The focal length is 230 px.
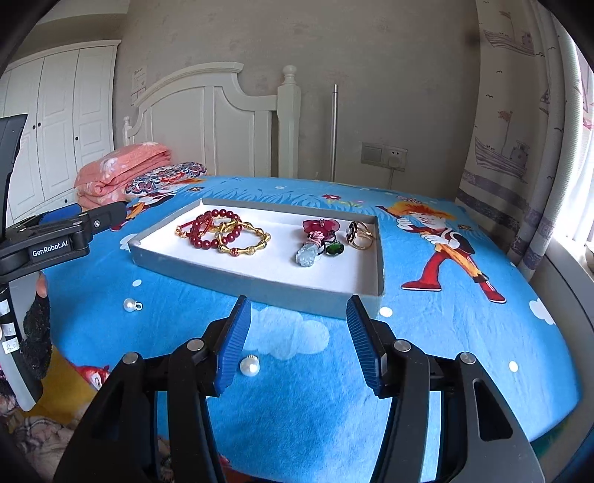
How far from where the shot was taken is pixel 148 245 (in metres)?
0.259

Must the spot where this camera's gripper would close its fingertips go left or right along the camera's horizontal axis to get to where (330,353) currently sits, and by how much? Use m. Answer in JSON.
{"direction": "right", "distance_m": 0.023}

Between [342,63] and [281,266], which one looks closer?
[281,266]

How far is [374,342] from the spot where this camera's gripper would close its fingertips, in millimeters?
58

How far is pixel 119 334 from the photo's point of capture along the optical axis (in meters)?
0.148

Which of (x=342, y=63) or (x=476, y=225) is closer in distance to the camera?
(x=476, y=225)

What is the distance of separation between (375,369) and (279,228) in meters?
0.271

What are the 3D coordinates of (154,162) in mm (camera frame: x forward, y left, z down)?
(1044, 811, -466)

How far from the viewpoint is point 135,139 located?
4.134ft

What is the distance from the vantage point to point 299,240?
11.72 inches

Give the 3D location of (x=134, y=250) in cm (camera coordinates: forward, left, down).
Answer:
(22.4, 19.7, 0.6)

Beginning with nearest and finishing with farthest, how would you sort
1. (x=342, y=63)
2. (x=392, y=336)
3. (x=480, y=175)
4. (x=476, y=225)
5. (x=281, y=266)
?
(x=392, y=336) → (x=281, y=266) → (x=476, y=225) → (x=480, y=175) → (x=342, y=63)

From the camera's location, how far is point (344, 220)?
316mm

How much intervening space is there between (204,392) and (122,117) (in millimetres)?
2274

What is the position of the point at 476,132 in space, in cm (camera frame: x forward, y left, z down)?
(42.7, -48.5, -30.8)

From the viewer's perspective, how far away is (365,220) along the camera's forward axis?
0.307 m

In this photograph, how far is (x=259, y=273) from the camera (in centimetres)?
23.8

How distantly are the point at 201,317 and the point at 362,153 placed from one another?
0.814 meters

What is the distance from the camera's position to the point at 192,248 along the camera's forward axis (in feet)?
0.908

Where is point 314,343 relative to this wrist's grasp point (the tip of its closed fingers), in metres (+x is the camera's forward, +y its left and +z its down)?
(0.036, -0.011, 0.038)

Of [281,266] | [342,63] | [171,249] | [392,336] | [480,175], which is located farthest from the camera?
[342,63]

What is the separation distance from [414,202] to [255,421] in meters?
0.522

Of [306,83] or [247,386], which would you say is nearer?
[247,386]

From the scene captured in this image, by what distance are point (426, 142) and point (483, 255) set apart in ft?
1.915

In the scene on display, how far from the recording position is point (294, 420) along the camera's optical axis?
0.110m

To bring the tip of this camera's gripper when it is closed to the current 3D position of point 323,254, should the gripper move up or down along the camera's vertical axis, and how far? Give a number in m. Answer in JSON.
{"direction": "up", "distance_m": 0.026}

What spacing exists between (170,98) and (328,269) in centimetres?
138.1
